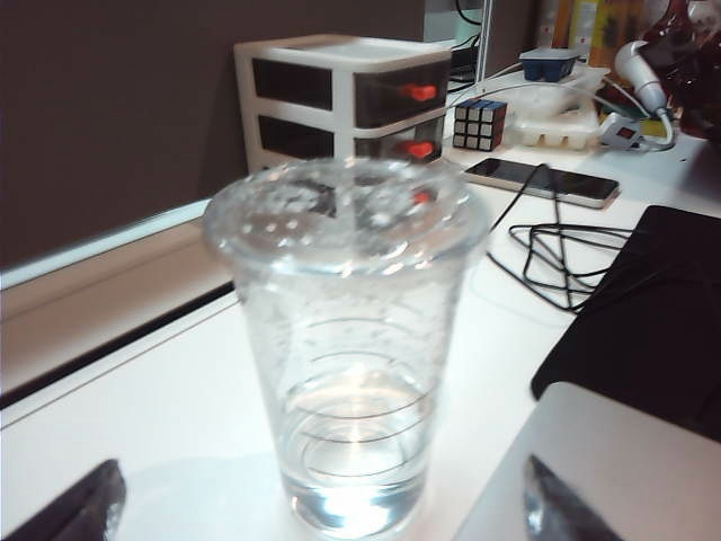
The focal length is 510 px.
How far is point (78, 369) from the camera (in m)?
0.32
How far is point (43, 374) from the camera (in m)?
0.31
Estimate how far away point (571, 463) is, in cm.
22.9
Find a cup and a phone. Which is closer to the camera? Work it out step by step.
Cup: pixel (349, 254), depth ≈ 14.4 cm
Phone: pixel (587, 191), depth ≈ 55.8 cm
Depths: 14.4 < 55.8
Closer: cup
